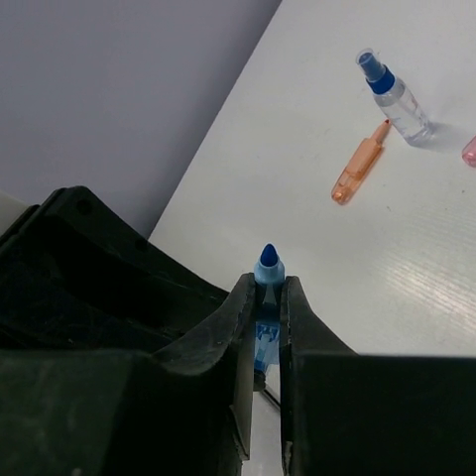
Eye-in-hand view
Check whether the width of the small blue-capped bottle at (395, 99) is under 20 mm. no
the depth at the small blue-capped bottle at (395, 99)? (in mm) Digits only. 369
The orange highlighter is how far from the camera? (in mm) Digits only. 453
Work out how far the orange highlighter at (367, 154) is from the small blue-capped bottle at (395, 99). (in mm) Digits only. 92
